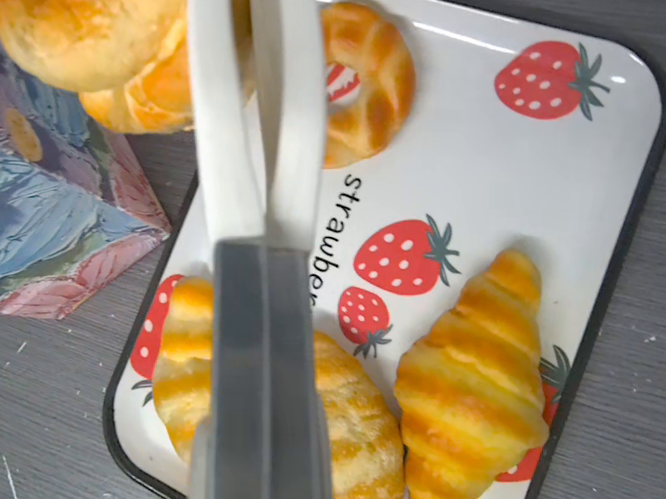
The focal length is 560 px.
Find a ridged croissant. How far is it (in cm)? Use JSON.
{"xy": [471, 395], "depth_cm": 29.2}
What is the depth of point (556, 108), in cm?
34.7
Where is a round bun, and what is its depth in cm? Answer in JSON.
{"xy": [366, 45], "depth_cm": 36.2}
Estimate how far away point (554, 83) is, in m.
0.350
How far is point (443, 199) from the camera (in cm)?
35.8
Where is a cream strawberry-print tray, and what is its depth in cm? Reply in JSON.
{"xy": [527, 145], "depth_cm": 34.9}
